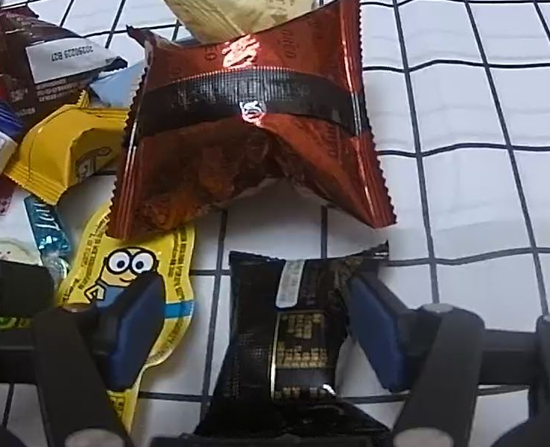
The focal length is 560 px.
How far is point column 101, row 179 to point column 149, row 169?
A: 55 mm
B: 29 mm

A

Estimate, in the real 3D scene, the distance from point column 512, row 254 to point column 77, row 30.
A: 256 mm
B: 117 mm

A

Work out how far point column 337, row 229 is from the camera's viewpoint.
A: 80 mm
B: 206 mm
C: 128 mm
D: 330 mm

B

